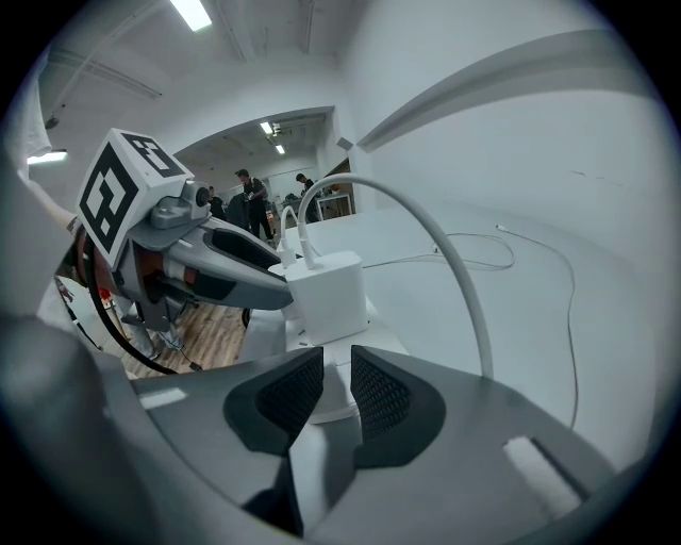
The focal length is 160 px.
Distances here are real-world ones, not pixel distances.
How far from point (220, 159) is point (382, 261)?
6508 mm

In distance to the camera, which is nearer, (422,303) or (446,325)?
(446,325)

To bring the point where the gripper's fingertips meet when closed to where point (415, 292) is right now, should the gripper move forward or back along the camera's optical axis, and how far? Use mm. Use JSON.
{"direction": "forward", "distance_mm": 103}

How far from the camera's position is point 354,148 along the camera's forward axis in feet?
6.75

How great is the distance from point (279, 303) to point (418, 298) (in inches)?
6.70

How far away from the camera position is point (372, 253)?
1.124 feet

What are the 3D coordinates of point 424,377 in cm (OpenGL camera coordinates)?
(3.8, -5.0, -6.1)

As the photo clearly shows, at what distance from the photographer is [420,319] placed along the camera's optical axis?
16.7cm

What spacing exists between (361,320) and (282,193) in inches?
226.87

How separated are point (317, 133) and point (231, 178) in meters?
3.18

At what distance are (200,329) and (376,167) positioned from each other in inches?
112.68

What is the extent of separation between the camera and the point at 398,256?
313 millimetres

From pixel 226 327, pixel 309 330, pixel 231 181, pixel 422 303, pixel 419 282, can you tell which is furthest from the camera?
pixel 231 181

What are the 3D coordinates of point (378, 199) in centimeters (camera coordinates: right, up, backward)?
(55.6, 106.2, -226.0)

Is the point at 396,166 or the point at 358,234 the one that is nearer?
the point at 358,234

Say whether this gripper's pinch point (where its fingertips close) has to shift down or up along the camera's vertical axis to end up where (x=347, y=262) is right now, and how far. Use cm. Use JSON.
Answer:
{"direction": "up", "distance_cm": 5.9}

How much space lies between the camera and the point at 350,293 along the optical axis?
0.392 ft

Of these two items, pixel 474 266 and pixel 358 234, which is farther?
pixel 358 234

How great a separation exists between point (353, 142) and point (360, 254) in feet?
8.22

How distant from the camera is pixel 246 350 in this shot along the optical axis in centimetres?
16.0

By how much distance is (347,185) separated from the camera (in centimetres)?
353.4

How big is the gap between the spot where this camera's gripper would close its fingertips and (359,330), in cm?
3.8

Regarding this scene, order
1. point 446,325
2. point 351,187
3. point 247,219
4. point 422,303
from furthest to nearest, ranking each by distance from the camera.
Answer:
1. point 351,187
2. point 247,219
3. point 422,303
4. point 446,325

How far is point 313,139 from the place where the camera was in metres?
4.36

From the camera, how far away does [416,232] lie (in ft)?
1.38

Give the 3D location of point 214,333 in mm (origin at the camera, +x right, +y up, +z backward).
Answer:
(-1136, -571, -1154)

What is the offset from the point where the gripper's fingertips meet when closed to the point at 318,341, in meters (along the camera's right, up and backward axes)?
(-0.013, -0.009, -0.026)
